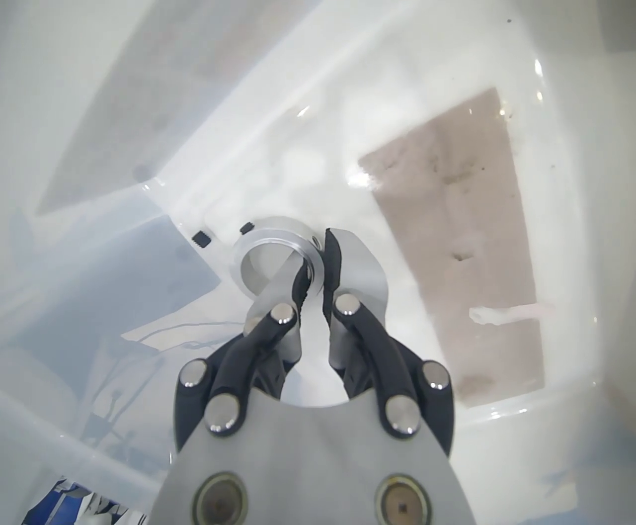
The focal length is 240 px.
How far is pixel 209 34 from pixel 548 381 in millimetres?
290

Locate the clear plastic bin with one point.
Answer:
(555,164)

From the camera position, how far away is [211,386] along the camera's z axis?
0.067 m

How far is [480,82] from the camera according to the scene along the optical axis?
8.5cm

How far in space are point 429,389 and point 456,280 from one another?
0.261ft

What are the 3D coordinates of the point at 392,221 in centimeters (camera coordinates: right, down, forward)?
(3.7, -1.5, 11.5)

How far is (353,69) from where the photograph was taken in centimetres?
8.6

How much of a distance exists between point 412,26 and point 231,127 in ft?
0.254

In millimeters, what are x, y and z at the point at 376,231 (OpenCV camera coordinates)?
(30, -11, 118)

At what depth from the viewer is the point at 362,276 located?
97 millimetres

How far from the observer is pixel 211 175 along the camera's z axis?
110 millimetres

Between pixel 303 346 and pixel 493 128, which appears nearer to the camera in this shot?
pixel 493 128

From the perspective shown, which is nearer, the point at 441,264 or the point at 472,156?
the point at 472,156

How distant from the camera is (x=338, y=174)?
0.106 m

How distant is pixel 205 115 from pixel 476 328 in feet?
0.604

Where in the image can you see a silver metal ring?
(272, 247)

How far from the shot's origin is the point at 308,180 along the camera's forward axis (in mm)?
108

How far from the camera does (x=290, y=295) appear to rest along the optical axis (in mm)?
96

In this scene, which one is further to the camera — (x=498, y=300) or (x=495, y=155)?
(x=498, y=300)
